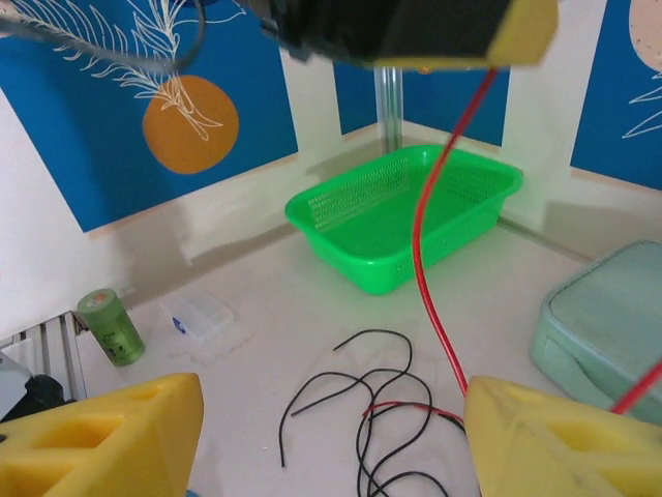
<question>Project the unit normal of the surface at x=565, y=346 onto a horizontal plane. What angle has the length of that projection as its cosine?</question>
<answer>about 1 degree</answer>
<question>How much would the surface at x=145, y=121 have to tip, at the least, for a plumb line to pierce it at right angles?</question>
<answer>about 90 degrees</answer>
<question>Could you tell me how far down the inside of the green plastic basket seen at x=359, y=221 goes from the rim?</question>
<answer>about 93 millimeters</answer>
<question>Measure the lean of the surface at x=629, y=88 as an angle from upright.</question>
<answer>about 0 degrees</answer>
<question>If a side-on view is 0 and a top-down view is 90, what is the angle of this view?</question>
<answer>about 35 degrees</answer>
